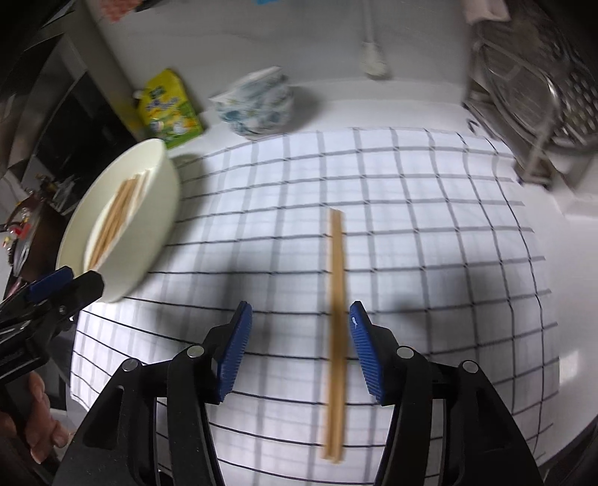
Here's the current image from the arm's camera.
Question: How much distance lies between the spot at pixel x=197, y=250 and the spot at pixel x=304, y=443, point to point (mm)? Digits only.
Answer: 232

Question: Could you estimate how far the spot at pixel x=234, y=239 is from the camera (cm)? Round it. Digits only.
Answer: 25

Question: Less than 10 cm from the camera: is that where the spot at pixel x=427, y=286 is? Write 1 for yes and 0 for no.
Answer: 0

